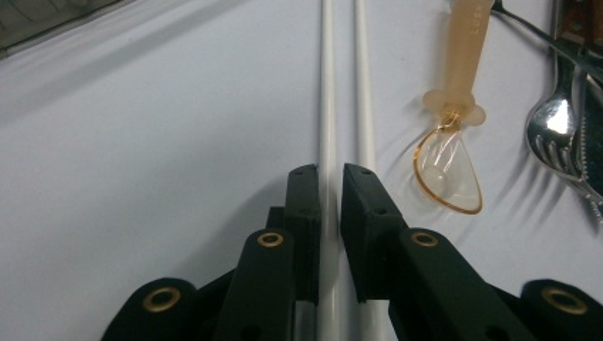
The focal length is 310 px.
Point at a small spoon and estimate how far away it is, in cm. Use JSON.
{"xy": [443, 166], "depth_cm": 12.8}
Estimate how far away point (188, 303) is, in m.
0.055
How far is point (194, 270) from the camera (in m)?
0.096
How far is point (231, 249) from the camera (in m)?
0.104
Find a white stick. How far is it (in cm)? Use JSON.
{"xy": [327, 318], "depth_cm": 8.4}
